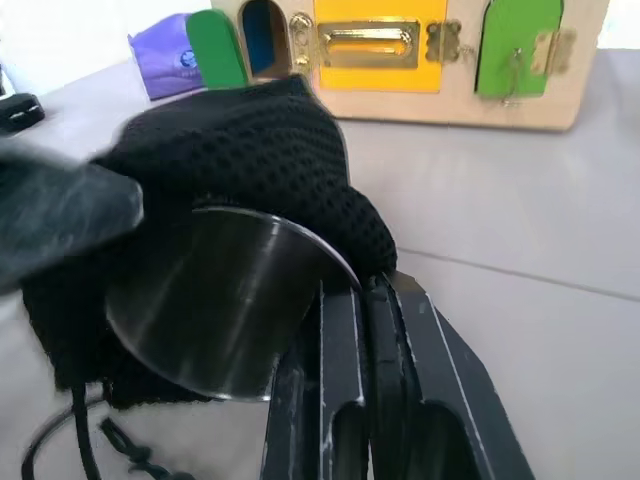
[request] How far away from the viewer does the surface at (x=222, y=52) sit in inches? No need to be exact. Say it as you would aloud.
[reply] Fourteen inches.
[request] Where along the depth axis is the surface at (x=608, y=100), counting from the camera in inches? No need to be exact. Say it as you would aloud.
[reply] Thirteen inches.
[request] For the surface at (x=544, y=196) and the surface at (x=287, y=103), which is farther from the camera?
[reply] The surface at (x=544, y=196).
[request] Which is at less depth: the surface at (x=482, y=288) or the surface at (x=315, y=245)?
[reply] The surface at (x=315, y=245).
[request] Camera-to-surface at (x=292, y=349) range in inches? No need to be exact. Say it as you would aloud.
[reply] Three inches.
